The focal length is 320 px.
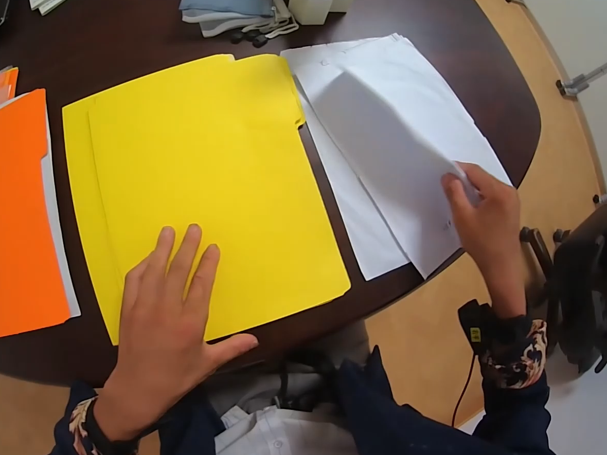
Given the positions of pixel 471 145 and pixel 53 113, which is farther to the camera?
pixel 471 145

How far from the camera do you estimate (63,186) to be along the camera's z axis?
0.909ft

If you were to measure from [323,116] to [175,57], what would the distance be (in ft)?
0.64

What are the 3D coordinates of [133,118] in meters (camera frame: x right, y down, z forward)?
(-0.187, -0.121, 0.299)

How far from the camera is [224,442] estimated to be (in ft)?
1.11

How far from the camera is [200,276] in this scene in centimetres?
26.7

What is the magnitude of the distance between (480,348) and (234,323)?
0.962 feet

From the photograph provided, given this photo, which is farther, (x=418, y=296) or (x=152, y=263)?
(x=418, y=296)

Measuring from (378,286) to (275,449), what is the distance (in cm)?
24.8

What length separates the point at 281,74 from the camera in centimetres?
33.9

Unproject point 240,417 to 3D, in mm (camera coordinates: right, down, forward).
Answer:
(-80, 264, 375)

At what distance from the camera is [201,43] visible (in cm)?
33.4

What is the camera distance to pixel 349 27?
1.257 ft

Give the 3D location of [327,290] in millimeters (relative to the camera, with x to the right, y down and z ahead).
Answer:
(25, 65, 321)

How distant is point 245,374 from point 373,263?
230 millimetres

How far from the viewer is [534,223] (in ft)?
4.56

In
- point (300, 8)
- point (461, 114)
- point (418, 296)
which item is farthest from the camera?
point (418, 296)

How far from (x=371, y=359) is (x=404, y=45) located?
48.4 cm

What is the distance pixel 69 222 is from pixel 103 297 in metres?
0.09

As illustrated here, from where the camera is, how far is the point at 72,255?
27.2cm

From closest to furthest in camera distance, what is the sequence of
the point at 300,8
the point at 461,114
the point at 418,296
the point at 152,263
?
the point at 152,263 < the point at 300,8 < the point at 461,114 < the point at 418,296

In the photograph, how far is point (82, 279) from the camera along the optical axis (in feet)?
0.90

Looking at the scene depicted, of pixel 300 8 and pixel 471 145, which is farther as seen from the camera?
pixel 471 145
